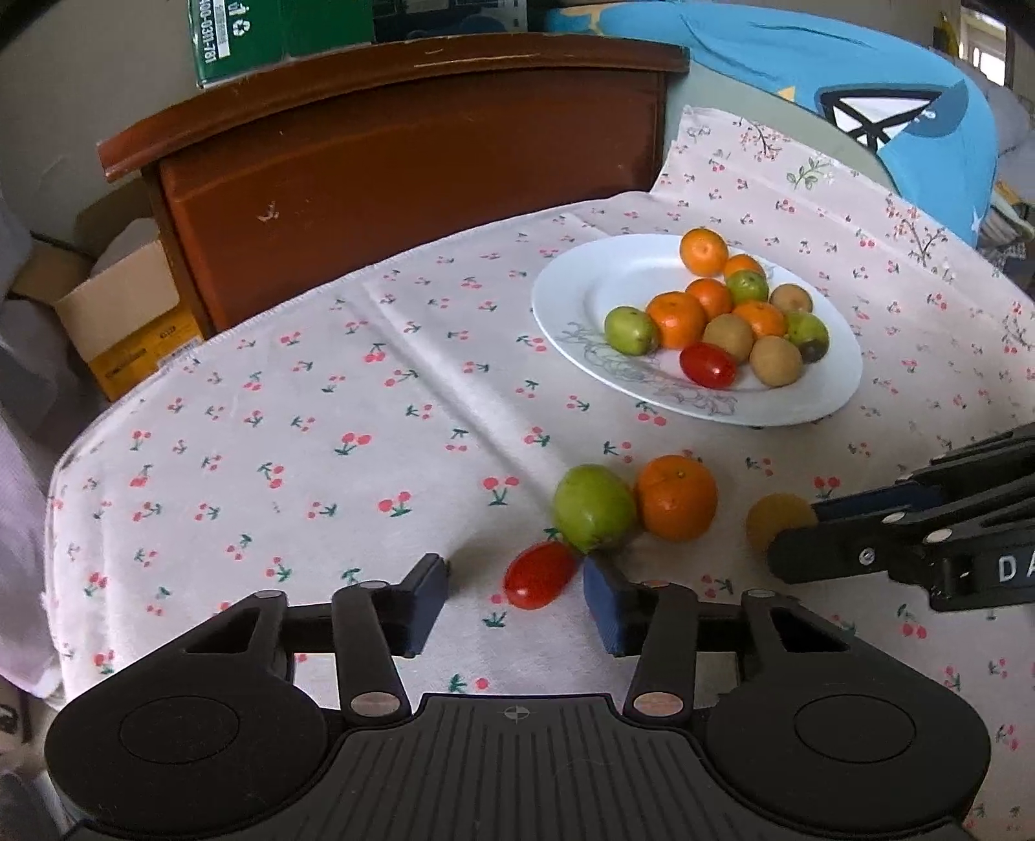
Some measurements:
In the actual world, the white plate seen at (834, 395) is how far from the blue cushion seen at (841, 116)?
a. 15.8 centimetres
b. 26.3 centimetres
b
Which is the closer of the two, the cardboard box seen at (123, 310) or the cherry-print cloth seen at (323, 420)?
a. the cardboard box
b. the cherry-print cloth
b
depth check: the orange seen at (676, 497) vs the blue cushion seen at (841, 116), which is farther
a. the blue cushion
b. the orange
a
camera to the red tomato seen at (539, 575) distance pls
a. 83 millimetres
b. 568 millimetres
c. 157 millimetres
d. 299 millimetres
c
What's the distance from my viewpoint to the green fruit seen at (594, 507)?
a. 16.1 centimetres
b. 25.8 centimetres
a
